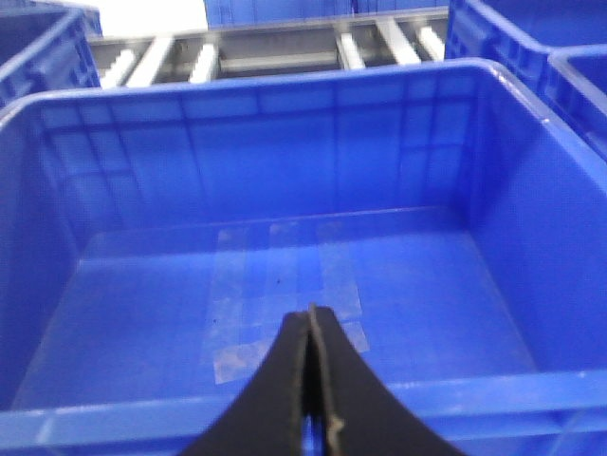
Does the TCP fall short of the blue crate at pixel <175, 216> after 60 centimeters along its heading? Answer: No
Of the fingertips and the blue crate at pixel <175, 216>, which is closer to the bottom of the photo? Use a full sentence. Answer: The fingertips are closer to the bottom edge than the blue crate at pixel <175, 216>.
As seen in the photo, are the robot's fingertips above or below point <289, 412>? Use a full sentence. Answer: The robot's fingertips appear above point <289, 412> in the photo.
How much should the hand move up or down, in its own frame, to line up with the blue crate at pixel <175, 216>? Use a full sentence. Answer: In gripper coordinates, the vertical correction needed to align with the blue crate at pixel <175, 216> is 10.4 centimeters down.
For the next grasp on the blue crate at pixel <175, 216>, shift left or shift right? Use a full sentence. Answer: Relative to the gripper, the blue crate at pixel <175, 216> is on the left.
